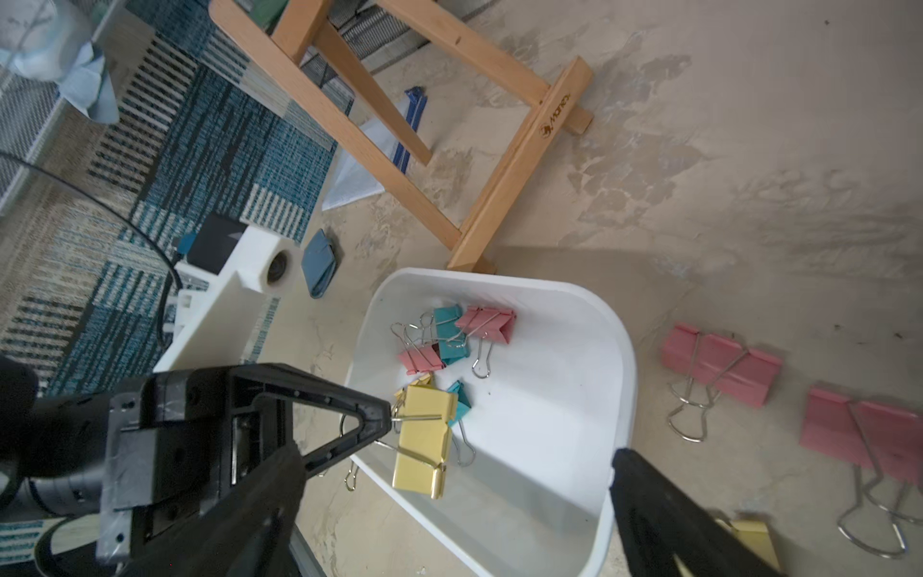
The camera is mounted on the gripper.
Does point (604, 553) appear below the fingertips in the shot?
yes
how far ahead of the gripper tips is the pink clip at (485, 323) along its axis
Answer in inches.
6.0 inches
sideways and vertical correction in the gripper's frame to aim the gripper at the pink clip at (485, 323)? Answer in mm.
right by 21 millimetres and down by 50 millimetres
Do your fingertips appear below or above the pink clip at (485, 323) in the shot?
below
